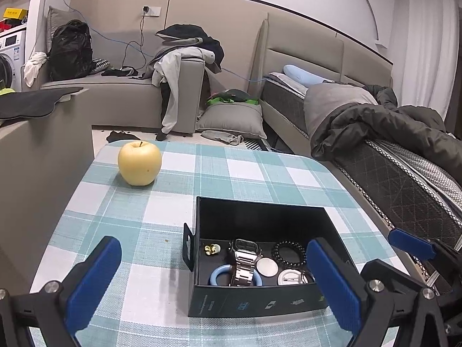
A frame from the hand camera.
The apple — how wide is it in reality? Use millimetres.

74

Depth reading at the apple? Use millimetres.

328

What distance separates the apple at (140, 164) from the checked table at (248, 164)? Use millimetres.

259

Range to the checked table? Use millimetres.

498

